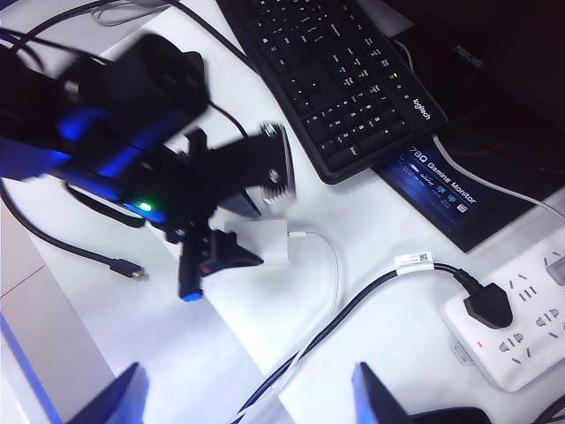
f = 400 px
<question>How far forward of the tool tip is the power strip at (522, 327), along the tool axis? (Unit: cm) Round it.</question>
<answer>20 centimetres.</answer>
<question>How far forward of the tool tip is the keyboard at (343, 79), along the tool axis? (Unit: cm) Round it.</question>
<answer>42 centimetres.</answer>
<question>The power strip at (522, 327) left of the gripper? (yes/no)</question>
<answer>No.</answer>
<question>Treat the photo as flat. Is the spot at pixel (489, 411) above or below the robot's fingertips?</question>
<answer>Below.</answer>
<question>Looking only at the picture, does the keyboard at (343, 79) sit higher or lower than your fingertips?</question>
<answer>Higher.</answer>
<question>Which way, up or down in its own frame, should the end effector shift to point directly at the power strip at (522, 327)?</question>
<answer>Down.</answer>
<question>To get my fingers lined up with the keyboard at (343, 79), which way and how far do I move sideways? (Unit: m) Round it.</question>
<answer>Right 0.07 metres.</answer>
